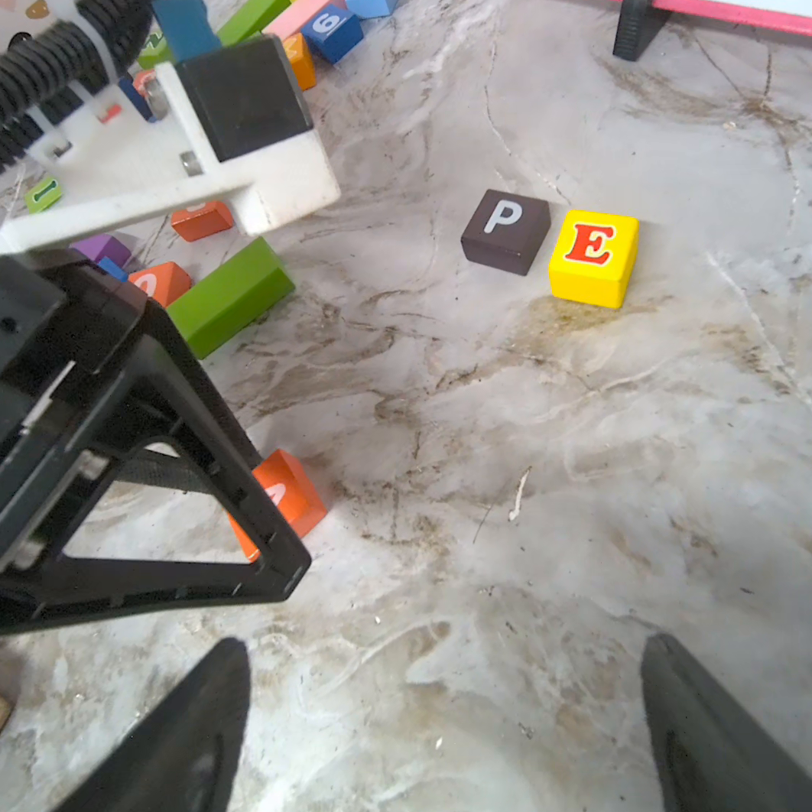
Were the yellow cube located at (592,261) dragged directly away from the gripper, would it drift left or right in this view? Right.
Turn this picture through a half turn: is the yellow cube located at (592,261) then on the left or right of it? Left.
